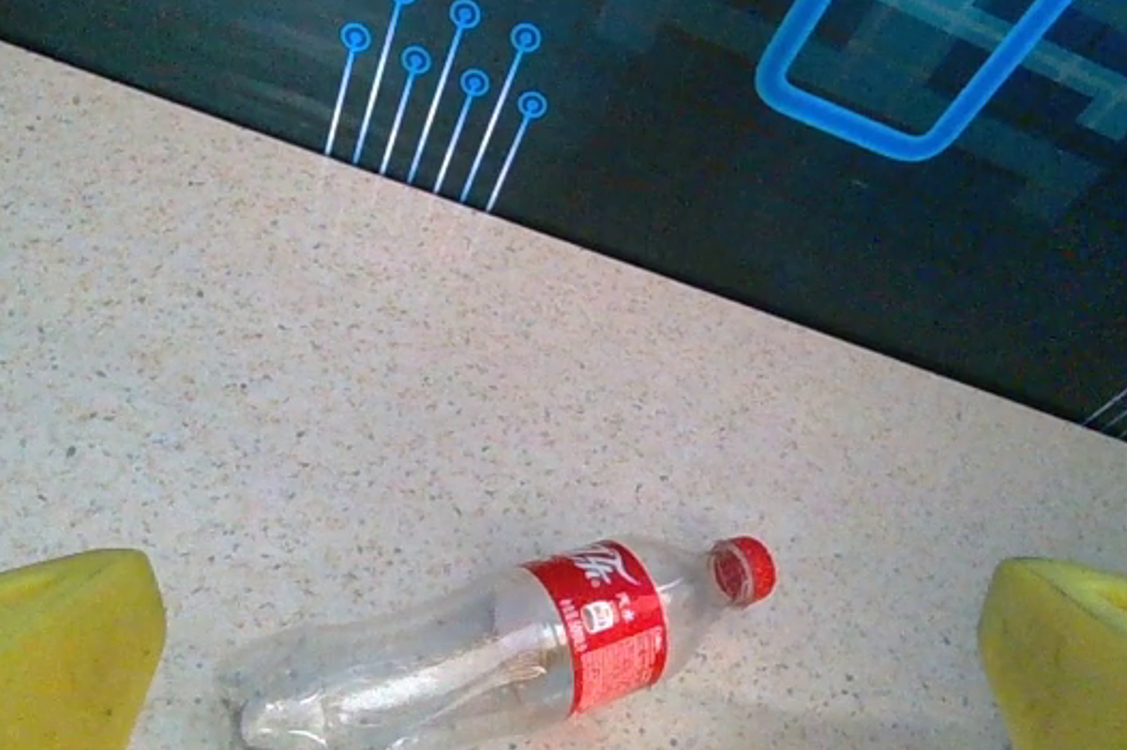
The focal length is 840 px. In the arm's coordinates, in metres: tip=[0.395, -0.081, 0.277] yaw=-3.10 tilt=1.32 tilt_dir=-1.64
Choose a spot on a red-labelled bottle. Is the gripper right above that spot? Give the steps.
Red-labelled bottle: pixel (515, 648)
Spot straight below the gripper: below the picture
Offset right in the picture: about 0.066 m
Offset up in the picture: about 0.090 m
Picture right, in the arm's axes = (cos(yaw), sin(yaw)) = (cos(-3.10), sin(-3.10)) = (-0.999, -0.042)
Picture up, in the arm's axes = (-sin(yaw), cos(yaw)) = (0.042, -0.999)
Move = offset right * picture right + offset up * picture up = 0.066 * (-0.999, -0.042) + 0.090 * (0.042, -0.999) = (-0.062, -0.093) m
New position = tip + move = (0.395, -0.081) + (-0.062, -0.093) = (0.333, -0.174) m
Distance to move = sqrt((-0.062)^2 + (-0.093)^2) = 0.112 m
Lined up (within 0.02 m)? 0.112 >= 0.02, so no
